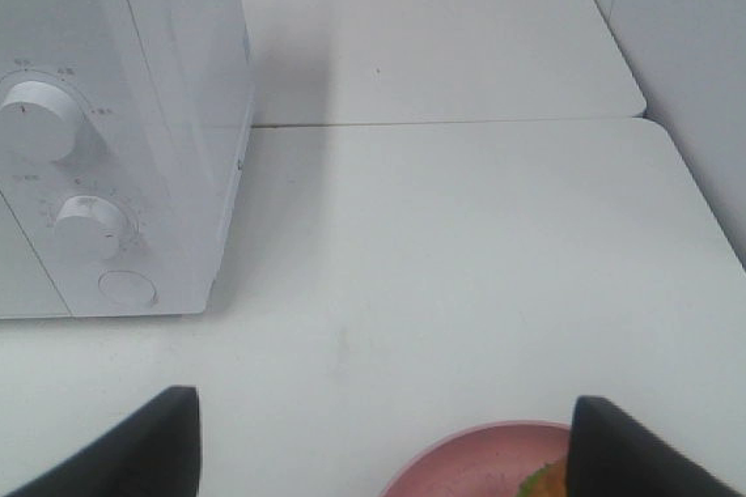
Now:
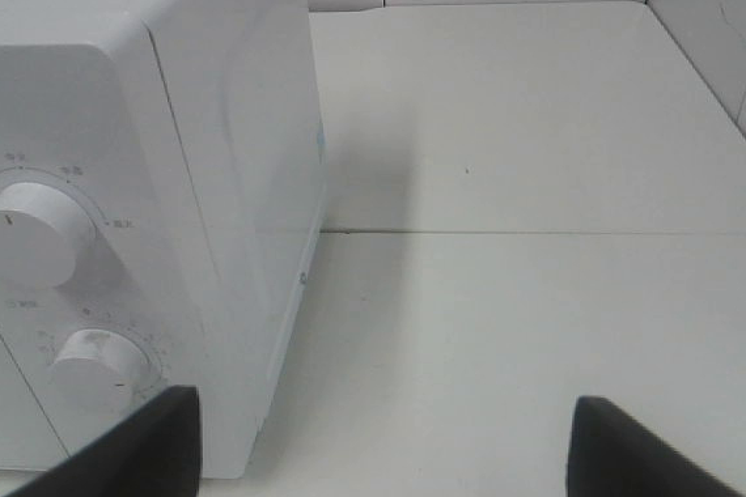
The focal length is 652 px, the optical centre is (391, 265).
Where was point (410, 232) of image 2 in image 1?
[329, 125]
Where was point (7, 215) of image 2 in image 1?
[22, 105]
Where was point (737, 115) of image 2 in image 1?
[606, 17]
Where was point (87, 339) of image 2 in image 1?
[79, 202]
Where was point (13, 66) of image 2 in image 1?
out of view
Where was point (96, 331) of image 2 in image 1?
[85, 197]
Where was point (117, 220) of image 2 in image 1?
[100, 109]
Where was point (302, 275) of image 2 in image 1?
[239, 162]
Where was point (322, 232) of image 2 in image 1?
[253, 127]
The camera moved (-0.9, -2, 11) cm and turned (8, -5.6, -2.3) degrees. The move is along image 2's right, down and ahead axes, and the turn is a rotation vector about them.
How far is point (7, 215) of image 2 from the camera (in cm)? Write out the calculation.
In image 1: (22, 105)
Lens distortion: small
With the camera's turn undone = (22, 105) rotated by (-8, 5.6, 2.3) degrees = (114, 192)
Shift in x = 114 - 7 = 107 px
Pixels from centre = 114 - 391 = -277 px
Depth = (focal length * move right - pixels from centre * move ahead) / shift = (652 * (-0.9) - (-277) * 11) / 107 = (-586.8 - (-3047)) / 107 = 2460.2 / 107 = 23.0 cm
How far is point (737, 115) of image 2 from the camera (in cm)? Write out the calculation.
In image 1: (606, 17)
Lens distortion: small
With the camera's turn undone = (606, 17) rotated by (-8, 5.6, 2.3) degrees = (677, 119)
Shift in x = 677 - 737 = -60 px
Pixels from centre = 677 - 391 = 286 px
Depth = (focal length * move right - pixels from centre * move ahead) / shift = (652 * (-0.9) - 286 * 11) / (-60) = (-586.8 - 3146) / (-60) = -3732.8 / (-60) = 62.2 cm
